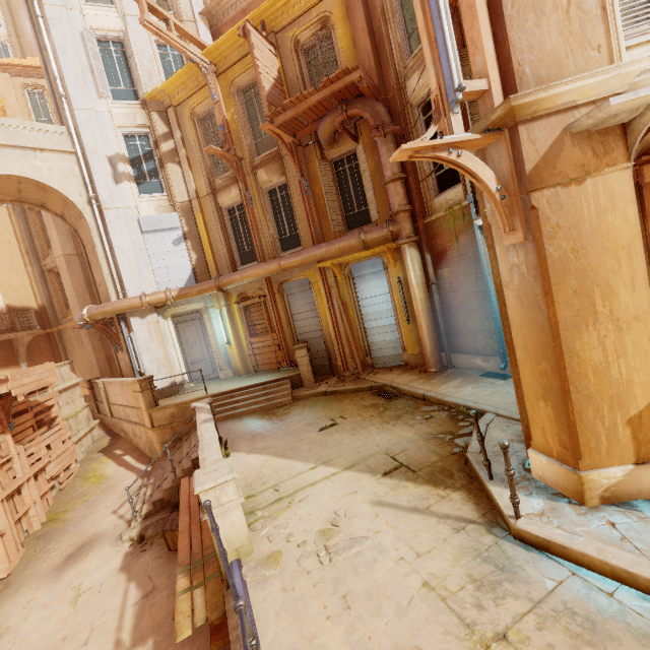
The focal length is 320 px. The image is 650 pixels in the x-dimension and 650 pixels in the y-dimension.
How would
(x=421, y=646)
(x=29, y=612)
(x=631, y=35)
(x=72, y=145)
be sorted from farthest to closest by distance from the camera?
(x=72, y=145) → (x=29, y=612) → (x=631, y=35) → (x=421, y=646)

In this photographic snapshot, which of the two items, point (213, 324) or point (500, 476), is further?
point (213, 324)

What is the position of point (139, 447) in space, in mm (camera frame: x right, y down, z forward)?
(-7828, 5169, 13727)

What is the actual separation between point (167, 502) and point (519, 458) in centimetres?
869

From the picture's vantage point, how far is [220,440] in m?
8.52

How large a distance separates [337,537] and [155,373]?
1152 cm

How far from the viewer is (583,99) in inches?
130

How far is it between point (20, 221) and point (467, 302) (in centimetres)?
2566

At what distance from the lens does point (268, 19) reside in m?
11.1

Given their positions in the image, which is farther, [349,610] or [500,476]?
[500,476]

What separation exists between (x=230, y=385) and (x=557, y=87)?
12332 millimetres

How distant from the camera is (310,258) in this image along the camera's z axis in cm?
1107

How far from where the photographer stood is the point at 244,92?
12.8 meters

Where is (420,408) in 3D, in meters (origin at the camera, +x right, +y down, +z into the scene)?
(2.33, 2.04, 7.90)

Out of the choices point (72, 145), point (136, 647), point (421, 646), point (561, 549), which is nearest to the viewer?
point (421, 646)

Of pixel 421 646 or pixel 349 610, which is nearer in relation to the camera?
pixel 421 646

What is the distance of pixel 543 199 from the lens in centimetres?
347

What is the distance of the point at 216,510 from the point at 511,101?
5.80 m

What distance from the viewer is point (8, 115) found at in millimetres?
22641

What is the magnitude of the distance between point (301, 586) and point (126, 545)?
695cm

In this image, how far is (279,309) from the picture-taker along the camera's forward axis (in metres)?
13.3

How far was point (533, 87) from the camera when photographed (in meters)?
3.47

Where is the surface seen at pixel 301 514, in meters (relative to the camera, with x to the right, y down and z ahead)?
(-0.37, 2.95, 5.06)
